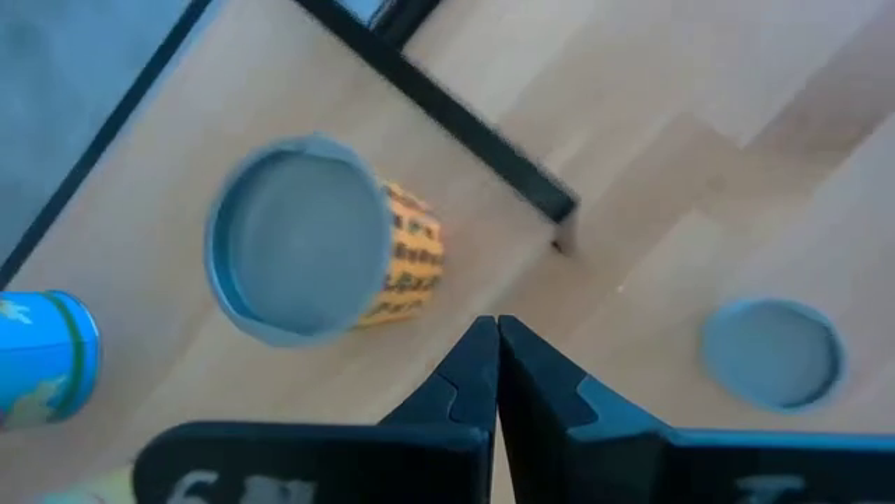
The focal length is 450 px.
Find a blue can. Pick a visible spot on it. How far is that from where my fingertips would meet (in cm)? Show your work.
Where the fingertips would meet: at (493, 336), depth: about 11.0 cm
Blue can: at (48, 328), depth: about 20.8 cm
Ahead = object depth - fingertip depth = 20.8 - 11.0 = 9.8 cm
Right of the fingertips: about -19.7 cm
Down from the fingertips: about 1.4 cm
Distance = sqrt(ahead^2 + right^2 + down^2) = sqrt(9.8^2 + (-19.7)^2 + 1.4^2) = 22.0 cm
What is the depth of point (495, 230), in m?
0.177
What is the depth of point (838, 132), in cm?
27.8
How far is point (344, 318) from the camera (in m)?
0.132
